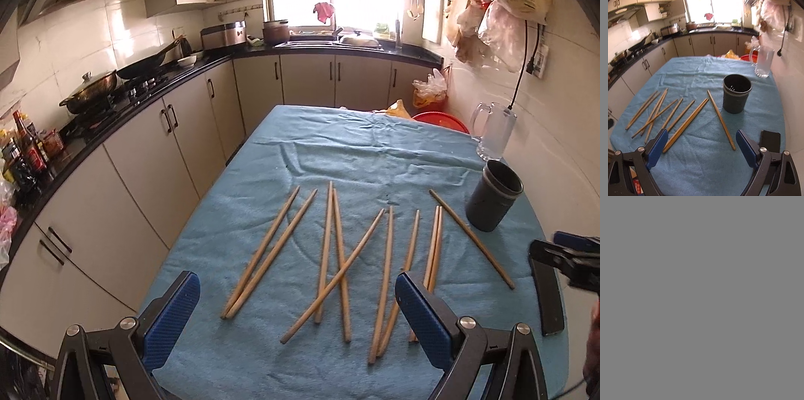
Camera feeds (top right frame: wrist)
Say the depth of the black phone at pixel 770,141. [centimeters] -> 19.9
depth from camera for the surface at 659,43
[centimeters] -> 111.9
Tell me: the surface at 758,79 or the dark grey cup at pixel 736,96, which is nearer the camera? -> dark grey cup at pixel 736,96
